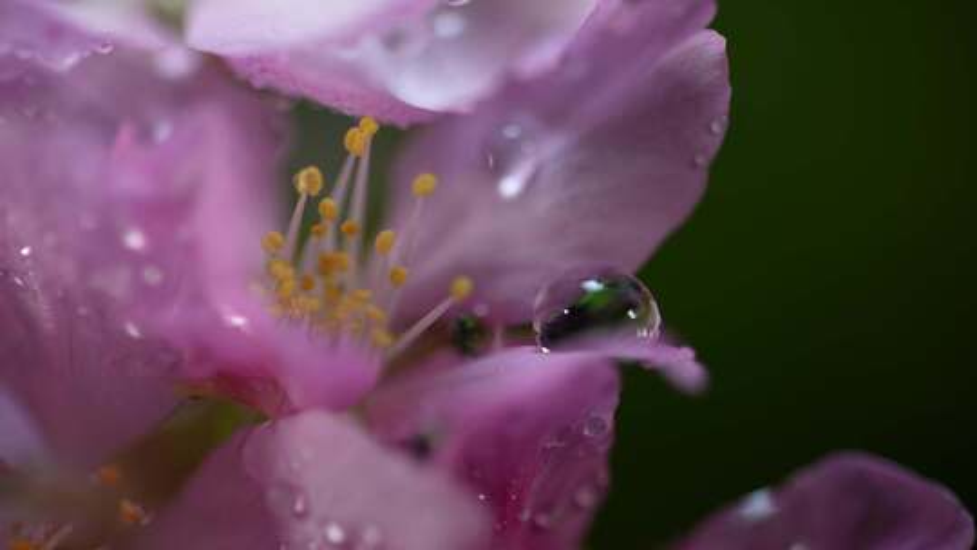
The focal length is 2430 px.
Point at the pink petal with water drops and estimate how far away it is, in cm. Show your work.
Position in the image: (572, 161)
Edges: (406, 292), (724, 49)
Size in pixels = √((724 − 406)² + (292 − 49)²) = 400 px
True size ≈ 1.4 cm
Distance = focal length × true size ÷ size in pixels = 2430 × 1.4 ÷ 400 = 8.5 cm
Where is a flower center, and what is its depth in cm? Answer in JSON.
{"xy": [348, 257], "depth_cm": 9.0}
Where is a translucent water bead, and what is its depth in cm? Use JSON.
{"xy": [594, 310], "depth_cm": 8.0}
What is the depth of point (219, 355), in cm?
7.6
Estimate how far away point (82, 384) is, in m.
0.079
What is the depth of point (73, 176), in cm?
7.6
